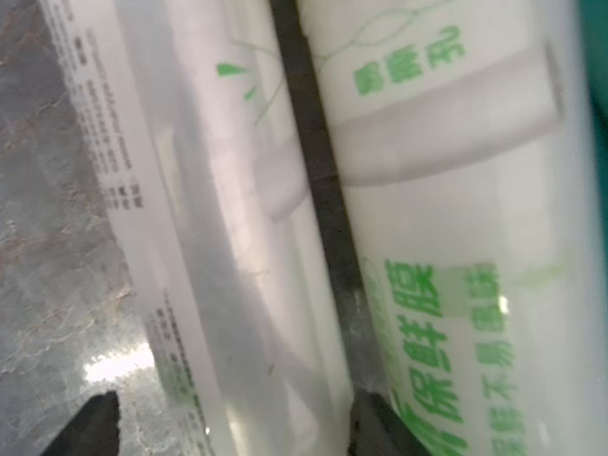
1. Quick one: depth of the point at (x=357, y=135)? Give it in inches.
About 3.1 in.
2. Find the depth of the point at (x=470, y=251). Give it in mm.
About 78 mm.
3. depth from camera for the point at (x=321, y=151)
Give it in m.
About 0.118 m.
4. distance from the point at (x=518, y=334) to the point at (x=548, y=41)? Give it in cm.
About 4.7 cm.
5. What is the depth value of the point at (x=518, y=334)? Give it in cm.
About 8.1 cm.
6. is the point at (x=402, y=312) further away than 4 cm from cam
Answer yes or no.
Yes.
